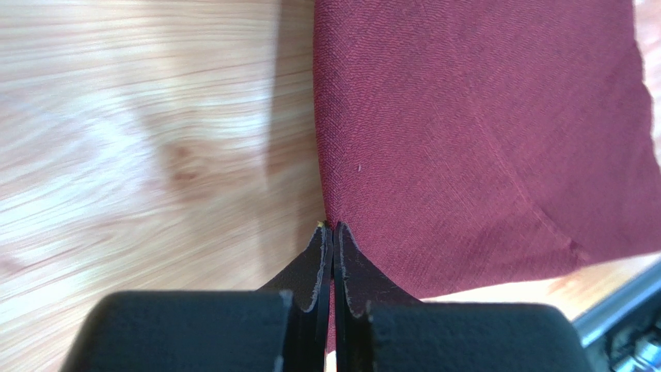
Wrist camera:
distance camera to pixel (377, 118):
17.9 cm
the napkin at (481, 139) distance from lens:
21.3 cm
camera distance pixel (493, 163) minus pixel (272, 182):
5.5 cm
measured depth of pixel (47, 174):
12.9 cm
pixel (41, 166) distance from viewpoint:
12.7 cm
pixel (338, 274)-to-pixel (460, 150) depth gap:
12.0 cm
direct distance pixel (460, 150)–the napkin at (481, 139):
1.8 cm
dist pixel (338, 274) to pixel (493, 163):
17.5 cm
